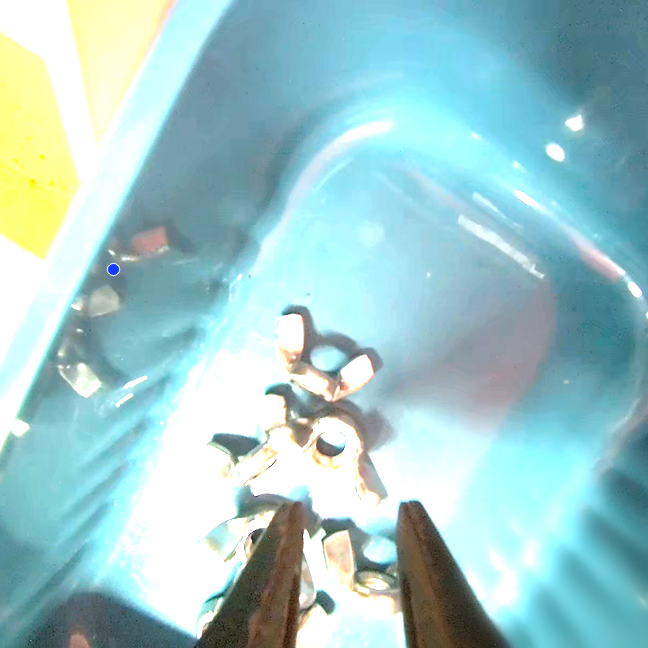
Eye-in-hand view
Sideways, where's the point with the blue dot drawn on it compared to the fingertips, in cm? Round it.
left: 4 cm

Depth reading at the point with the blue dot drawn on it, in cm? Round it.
6 cm

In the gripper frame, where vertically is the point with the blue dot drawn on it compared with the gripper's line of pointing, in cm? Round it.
up: 7 cm

